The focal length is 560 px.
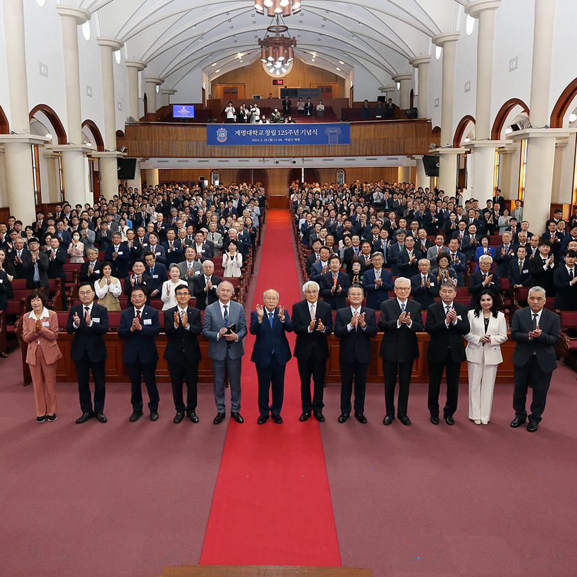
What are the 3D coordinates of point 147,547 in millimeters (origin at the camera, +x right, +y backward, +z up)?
(-1015, -4055, -1871)

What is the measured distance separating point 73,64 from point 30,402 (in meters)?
14.0

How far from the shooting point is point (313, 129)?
2398 centimetres

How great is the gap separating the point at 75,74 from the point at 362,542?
57.2ft

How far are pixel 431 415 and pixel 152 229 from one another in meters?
6.54

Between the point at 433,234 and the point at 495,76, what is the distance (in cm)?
640

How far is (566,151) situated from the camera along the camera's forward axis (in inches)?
696

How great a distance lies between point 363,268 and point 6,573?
238 inches

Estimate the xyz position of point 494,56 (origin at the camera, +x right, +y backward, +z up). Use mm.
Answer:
(6321, -17234, 7128)

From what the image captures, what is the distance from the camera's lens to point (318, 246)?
30.3ft

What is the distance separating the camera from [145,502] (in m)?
4.62

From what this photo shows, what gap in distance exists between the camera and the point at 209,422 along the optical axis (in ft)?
20.2

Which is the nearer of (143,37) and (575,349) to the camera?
(575,349)

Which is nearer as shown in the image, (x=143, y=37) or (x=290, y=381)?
(x=290, y=381)

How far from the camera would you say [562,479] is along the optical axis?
195 inches

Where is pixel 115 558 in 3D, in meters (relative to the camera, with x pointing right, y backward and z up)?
(-1.22, -3.94, -1.89)

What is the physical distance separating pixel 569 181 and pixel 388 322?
47.5 feet

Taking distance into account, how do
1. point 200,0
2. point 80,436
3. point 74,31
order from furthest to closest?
point 200,0
point 74,31
point 80,436

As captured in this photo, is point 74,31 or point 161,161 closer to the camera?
point 74,31

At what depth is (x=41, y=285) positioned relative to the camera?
924 cm

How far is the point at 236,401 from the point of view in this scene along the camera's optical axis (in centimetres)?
613

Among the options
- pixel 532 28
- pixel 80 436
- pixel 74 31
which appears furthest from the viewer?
pixel 74 31

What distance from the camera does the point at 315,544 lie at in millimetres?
4094
